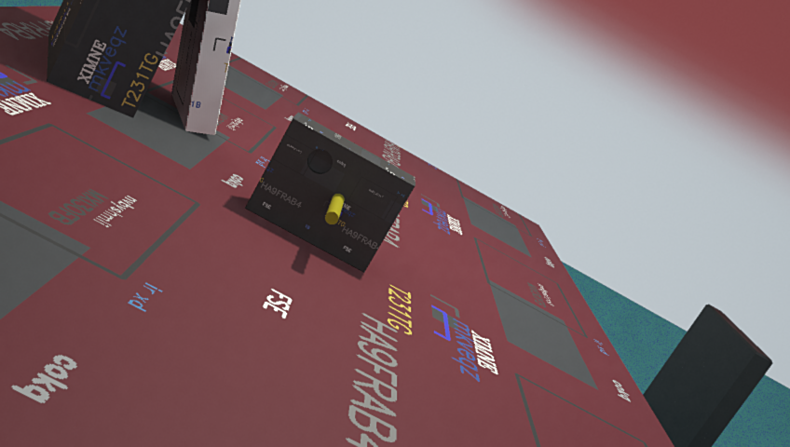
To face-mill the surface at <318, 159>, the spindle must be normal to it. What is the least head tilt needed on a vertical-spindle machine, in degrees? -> roughly 90 degrees
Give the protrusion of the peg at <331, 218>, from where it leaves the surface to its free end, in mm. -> roughly 44 mm
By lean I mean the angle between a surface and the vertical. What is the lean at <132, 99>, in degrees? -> roughly 0 degrees
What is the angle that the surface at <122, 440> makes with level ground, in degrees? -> roughly 0 degrees
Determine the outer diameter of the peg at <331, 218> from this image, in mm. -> roughly 7 mm
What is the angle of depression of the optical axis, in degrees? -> roughly 13 degrees
